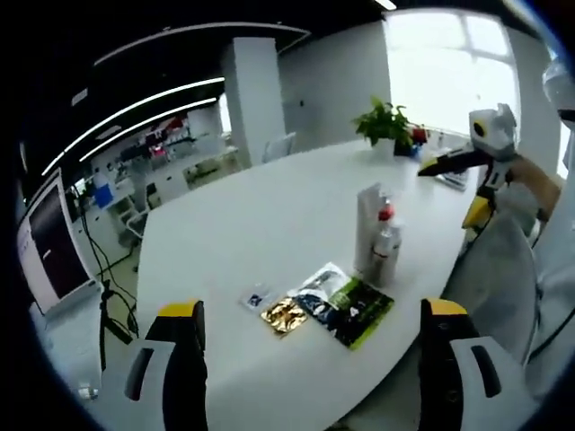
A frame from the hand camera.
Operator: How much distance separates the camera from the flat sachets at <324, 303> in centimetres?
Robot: 31.0 cm
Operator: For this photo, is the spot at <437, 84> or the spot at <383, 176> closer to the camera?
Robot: the spot at <383, 176>
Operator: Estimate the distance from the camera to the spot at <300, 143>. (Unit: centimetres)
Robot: 325.3 cm
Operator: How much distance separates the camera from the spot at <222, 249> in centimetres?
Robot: 47.9 cm
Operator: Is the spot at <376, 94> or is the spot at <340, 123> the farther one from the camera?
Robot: the spot at <340, 123>
